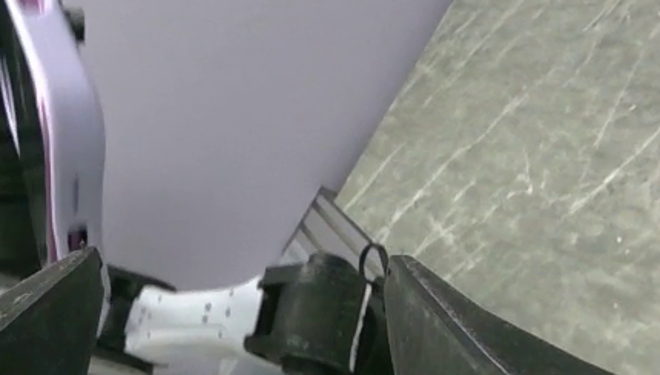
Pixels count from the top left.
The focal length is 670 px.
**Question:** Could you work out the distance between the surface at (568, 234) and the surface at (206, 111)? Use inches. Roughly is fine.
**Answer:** 16 inches

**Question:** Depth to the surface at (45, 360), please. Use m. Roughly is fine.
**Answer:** 0.11 meters

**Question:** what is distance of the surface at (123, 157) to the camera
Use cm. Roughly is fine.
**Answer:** 71 centimeters

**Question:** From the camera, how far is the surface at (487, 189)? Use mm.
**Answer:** 570 millimeters

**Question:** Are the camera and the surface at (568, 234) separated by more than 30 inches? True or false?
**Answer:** false

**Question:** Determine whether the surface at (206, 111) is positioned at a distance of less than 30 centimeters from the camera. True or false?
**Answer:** false

